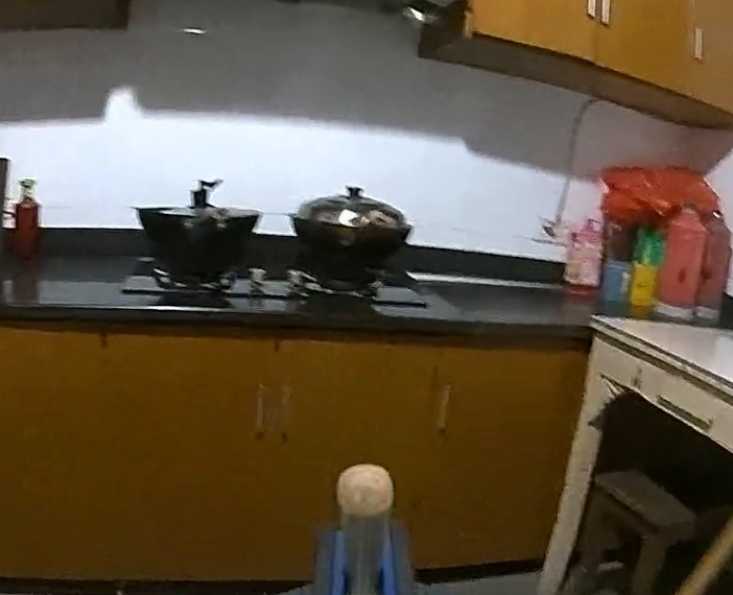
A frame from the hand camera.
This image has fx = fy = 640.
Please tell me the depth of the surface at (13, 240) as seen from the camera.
166.9 cm.
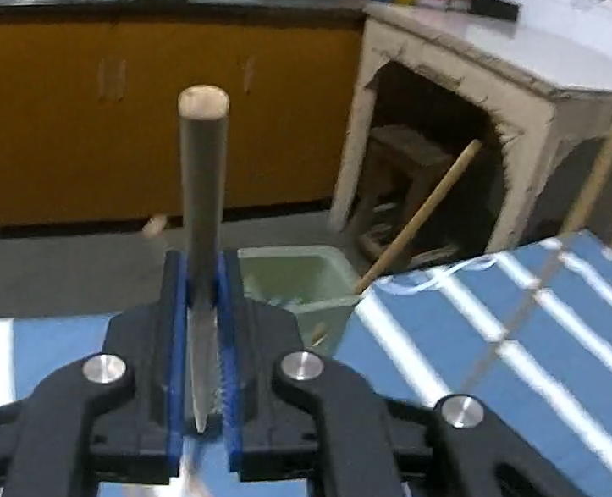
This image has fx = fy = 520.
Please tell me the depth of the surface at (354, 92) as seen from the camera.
170.3 cm.
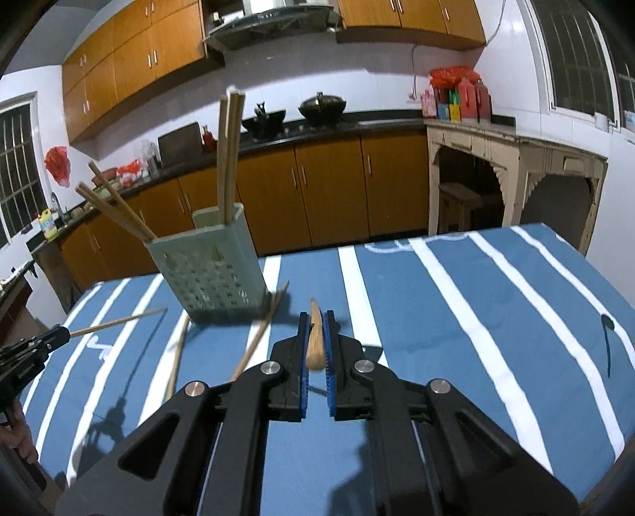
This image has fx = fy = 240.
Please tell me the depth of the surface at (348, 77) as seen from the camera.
148.6 cm.
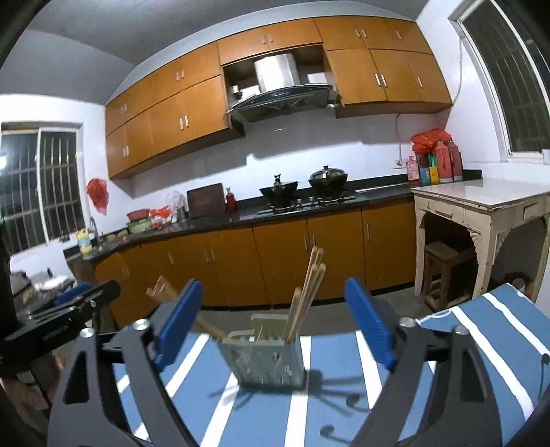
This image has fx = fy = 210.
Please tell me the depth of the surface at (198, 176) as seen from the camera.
208.4 cm.
